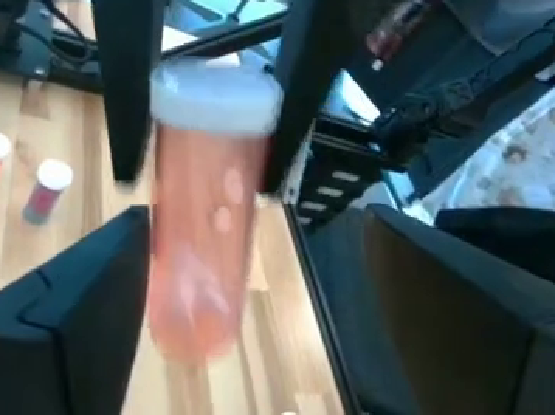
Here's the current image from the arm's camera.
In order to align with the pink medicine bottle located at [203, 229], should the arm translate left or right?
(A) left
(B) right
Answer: (A)
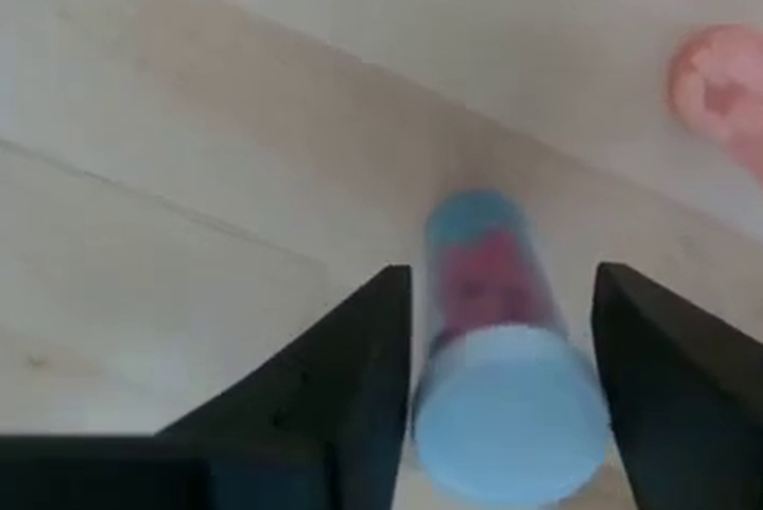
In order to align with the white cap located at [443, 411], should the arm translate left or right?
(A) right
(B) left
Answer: (B)
